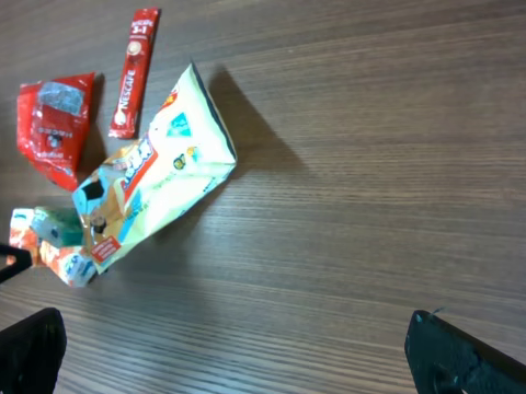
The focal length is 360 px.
**Question:** With 12 o'clock as straight ahead, which is closer to the direction of the red snack bar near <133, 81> for a viewer at the camera looking where it looks: 9 o'clock or 3 o'clock?
**Answer:** 9 o'clock

**Question:** Which side of the snack bag near <159, 174> do I nudge, left or right, so it ends up farther from the middle of the image?
**Answer:** Right

**Question:** Which way should I slide the picture under the crop box to centre the red snack bar, left or right?
**Answer:** Right

